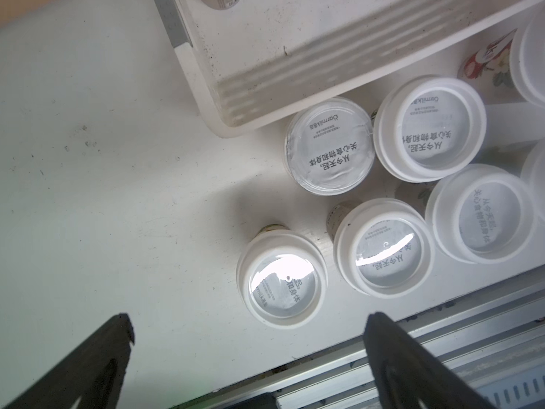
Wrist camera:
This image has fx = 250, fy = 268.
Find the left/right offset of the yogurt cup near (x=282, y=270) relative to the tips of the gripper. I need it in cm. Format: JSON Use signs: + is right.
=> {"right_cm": 2.4}
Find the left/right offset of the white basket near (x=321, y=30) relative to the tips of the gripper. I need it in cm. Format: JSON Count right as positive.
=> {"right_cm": 6.8}
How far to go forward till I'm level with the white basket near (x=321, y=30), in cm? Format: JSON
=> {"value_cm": 20.7}
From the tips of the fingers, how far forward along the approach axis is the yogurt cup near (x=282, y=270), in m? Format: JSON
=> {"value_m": 0.074}
